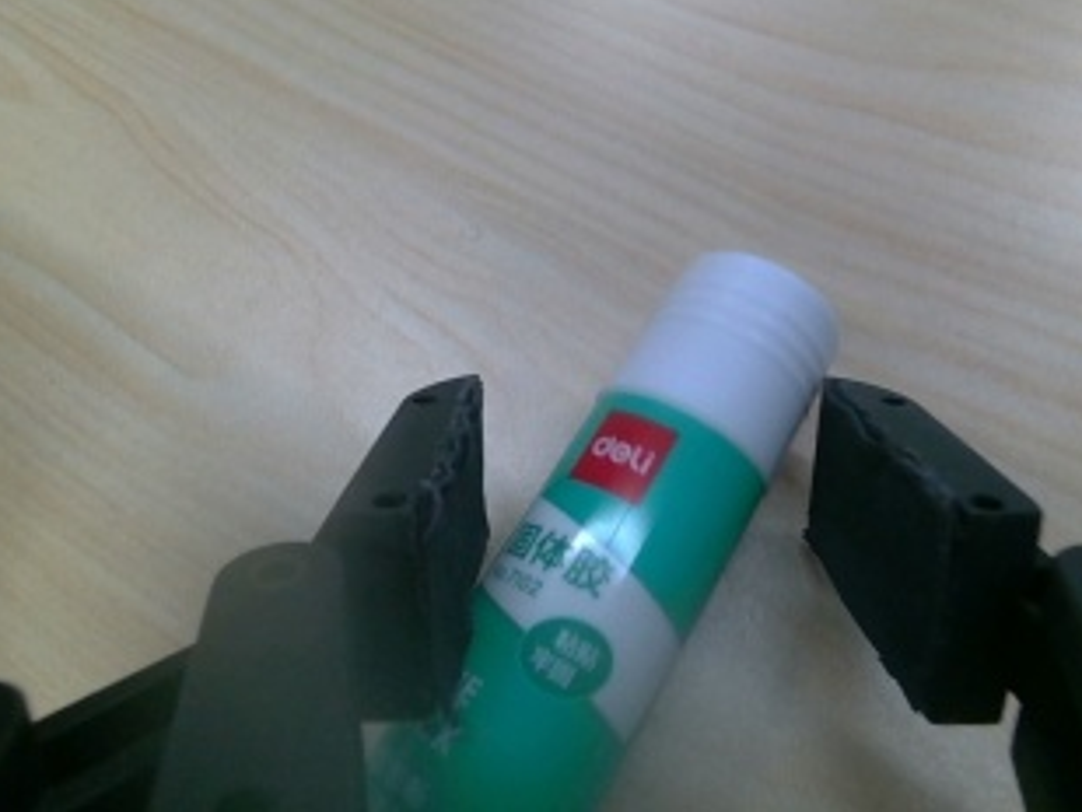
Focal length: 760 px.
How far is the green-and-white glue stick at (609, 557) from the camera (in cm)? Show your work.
Physical size ≈ 2.1 cm
Edges: (530, 507), (699, 614)
Size in the image = √((699 - 530)² + (614 - 507)²) = 200 px
Depth = focal length · physical size / size in the image = 760 · 2.1 / 200 = 8.0 cm
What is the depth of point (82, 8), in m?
0.177
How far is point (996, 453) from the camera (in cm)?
11.9
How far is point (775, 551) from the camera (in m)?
0.113
